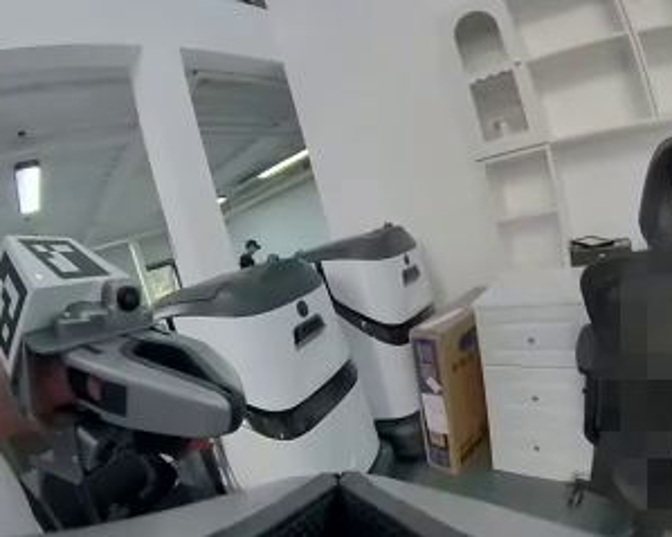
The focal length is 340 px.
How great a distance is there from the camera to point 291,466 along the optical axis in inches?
36.02

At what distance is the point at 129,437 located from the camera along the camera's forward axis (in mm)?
181

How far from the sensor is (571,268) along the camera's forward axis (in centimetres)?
125.3

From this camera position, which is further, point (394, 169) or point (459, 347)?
point (394, 169)

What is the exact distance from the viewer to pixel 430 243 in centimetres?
188.6

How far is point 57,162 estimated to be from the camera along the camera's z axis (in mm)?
2722

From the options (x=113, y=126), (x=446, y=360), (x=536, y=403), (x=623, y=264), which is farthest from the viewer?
(x=113, y=126)

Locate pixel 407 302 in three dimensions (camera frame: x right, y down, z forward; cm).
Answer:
(33.1, 15.2, 153.1)

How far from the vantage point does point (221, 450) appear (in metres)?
0.954

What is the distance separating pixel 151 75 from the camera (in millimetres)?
1613

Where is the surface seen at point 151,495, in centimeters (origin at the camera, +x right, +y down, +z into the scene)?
(-66.1, 78.1, 94.7)

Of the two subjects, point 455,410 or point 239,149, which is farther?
point 239,149

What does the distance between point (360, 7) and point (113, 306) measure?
222.1cm

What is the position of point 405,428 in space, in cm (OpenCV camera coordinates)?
(32.3, 73.1, 142.9)

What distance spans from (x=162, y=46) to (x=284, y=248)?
4017 mm

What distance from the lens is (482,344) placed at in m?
1.173

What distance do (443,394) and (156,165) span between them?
1.847 meters

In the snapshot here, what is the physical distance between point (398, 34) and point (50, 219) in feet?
15.364

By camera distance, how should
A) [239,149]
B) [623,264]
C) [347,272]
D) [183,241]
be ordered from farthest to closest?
[239,149], [183,241], [347,272], [623,264]

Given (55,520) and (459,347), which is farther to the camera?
(459,347)

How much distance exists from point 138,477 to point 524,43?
233.0cm

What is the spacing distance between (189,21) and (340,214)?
1.555 metres

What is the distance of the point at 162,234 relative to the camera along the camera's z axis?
6.354 metres
